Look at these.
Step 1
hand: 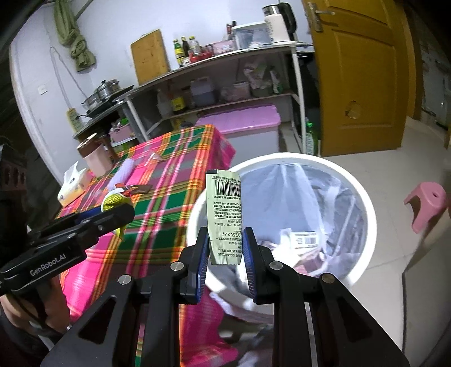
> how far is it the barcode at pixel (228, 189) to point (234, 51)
81.6 centimeters
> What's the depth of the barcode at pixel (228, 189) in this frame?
14.2 centimeters
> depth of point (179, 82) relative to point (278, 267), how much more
101.9 centimeters
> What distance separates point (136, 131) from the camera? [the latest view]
101.2 centimeters
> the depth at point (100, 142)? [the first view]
42.7 centimeters
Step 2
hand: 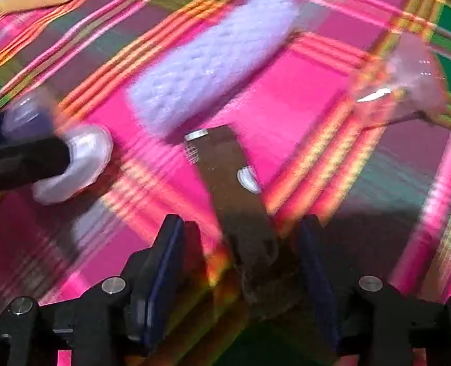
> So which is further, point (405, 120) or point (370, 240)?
point (405, 120)
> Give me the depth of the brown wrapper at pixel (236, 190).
13.2 centimeters
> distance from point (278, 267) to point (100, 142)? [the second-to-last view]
57.3 centimeters
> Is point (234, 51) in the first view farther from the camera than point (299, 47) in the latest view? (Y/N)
Y
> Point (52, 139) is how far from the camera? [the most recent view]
11.3 centimeters
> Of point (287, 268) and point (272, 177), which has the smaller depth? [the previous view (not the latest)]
point (287, 268)
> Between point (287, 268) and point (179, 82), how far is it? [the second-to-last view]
137.4 centimeters
